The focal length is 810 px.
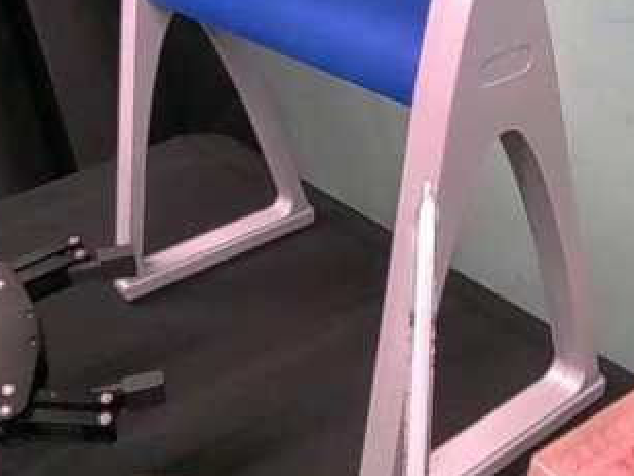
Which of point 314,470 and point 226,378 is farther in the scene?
point 226,378

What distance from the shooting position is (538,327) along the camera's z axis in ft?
1.695

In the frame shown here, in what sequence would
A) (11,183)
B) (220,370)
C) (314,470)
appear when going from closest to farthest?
(314,470) → (220,370) → (11,183)

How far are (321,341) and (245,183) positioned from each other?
23.5 cm

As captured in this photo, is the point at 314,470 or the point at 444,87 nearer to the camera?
the point at 444,87

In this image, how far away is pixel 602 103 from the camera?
742mm

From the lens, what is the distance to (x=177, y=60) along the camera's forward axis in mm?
1053

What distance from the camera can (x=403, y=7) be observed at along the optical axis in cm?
31.7

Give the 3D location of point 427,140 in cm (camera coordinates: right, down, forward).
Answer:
(4.2, -3.7, 30.7)

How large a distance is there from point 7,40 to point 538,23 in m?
0.855

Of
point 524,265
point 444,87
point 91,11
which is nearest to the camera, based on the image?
point 444,87

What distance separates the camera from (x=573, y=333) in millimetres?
423

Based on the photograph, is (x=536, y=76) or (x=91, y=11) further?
(x=91, y=11)

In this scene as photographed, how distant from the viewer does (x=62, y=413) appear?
35.8 centimetres

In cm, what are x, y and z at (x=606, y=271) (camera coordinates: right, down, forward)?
(29.8, 3.5, 82.4)

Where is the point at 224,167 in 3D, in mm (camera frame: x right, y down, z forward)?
(-85, -66, 754)

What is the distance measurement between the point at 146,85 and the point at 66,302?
180 millimetres

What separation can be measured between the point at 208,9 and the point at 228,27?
2.4 centimetres

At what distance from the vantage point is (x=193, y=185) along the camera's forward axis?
0.730 metres

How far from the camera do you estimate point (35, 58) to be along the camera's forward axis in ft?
3.364

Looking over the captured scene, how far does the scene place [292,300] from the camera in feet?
1.863

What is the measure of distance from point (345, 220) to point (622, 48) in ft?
0.957

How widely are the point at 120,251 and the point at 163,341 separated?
0.147 metres
